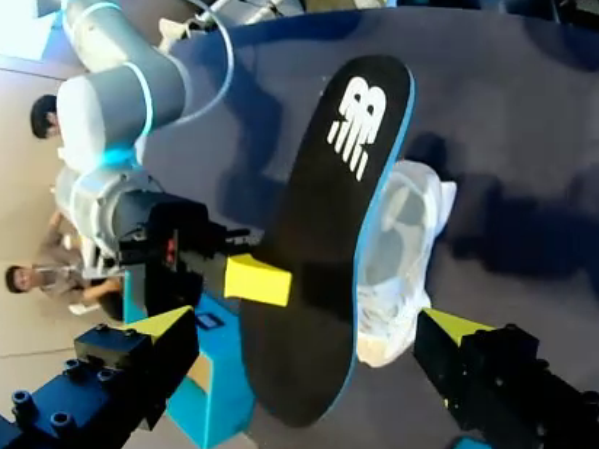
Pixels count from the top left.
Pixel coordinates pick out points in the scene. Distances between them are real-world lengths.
point-to-point distance the point at x=130, y=99–the point at x=386, y=355:
44.9 centimeters
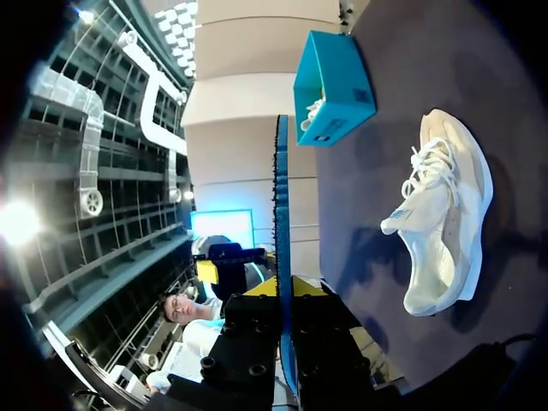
point-to-point distance the point at x=384, y=104–the point at x=190, y=143:
182.3 centimeters
